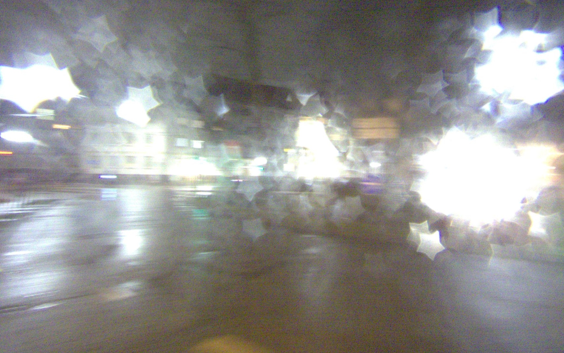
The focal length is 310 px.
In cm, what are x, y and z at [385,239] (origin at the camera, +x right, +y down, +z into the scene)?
(260, 152, 783)

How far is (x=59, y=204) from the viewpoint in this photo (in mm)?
13243

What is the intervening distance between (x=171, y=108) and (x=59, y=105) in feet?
73.8

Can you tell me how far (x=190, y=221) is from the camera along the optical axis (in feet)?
30.8

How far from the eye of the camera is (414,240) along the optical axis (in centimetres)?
739

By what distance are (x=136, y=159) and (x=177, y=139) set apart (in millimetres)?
6114

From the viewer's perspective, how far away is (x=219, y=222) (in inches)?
371

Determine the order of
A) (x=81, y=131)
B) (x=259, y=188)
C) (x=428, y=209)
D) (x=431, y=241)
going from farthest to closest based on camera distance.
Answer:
(x=81, y=131), (x=259, y=188), (x=428, y=209), (x=431, y=241)

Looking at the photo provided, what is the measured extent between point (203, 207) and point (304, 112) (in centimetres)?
589

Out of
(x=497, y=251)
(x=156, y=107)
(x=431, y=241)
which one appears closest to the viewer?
(x=497, y=251)

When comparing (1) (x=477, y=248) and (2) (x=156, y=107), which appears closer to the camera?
(1) (x=477, y=248)

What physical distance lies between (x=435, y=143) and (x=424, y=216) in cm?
231

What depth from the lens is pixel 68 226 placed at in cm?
822

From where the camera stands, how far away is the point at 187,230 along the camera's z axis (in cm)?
790

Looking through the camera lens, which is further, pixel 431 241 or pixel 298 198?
pixel 298 198

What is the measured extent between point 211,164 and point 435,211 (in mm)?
44101

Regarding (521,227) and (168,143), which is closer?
(521,227)

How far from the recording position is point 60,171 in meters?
52.1

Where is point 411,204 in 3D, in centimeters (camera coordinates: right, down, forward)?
(413, 85, 991)

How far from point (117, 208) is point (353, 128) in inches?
375

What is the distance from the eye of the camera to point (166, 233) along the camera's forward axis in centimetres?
772

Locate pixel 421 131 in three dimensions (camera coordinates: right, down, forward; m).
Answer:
(4.21, -1.30, 9.45)

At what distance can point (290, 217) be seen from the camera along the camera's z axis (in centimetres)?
965
